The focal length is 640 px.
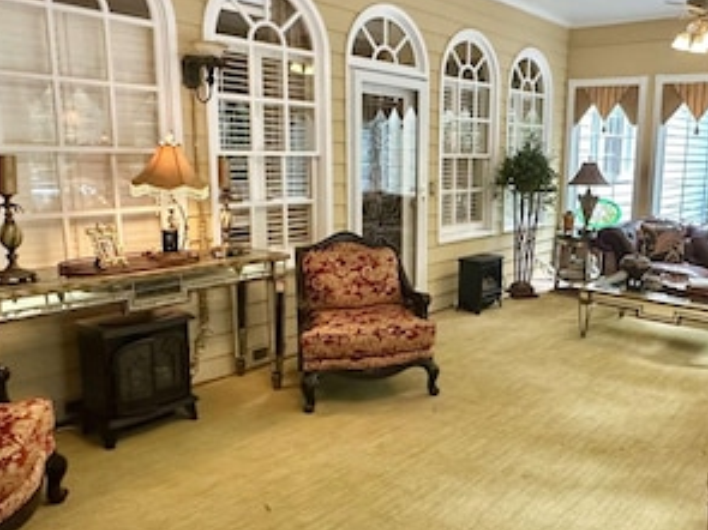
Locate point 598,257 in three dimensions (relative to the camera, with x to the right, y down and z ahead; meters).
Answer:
(2.64, -0.08, 6.41)

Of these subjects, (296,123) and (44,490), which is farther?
(296,123)

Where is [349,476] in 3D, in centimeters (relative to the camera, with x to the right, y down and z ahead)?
(1, 97, 301)

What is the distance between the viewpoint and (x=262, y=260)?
4.00m

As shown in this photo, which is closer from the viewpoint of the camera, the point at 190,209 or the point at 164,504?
the point at 164,504

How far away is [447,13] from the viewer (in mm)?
5483

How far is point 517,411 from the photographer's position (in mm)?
3585

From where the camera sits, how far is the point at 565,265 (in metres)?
6.68

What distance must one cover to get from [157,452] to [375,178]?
2893mm

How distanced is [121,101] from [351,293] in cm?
169

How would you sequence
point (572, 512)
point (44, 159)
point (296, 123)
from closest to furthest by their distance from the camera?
1. point (572, 512)
2. point (44, 159)
3. point (296, 123)

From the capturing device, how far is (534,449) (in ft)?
10.2

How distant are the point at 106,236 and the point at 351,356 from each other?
142 cm

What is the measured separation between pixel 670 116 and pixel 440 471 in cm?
514

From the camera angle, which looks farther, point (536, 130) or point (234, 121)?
point (536, 130)

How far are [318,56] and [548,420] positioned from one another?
2905mm

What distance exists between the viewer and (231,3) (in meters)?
4.17

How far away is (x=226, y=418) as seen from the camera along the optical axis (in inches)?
147

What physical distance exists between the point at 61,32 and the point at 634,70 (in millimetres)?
5409

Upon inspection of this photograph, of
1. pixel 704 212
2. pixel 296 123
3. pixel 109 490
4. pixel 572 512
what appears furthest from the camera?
pixel 704 212

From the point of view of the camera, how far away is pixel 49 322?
144 inches

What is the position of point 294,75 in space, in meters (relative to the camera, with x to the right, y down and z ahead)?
(-0.35, -1.31, 4.56)

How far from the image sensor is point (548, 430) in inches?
130
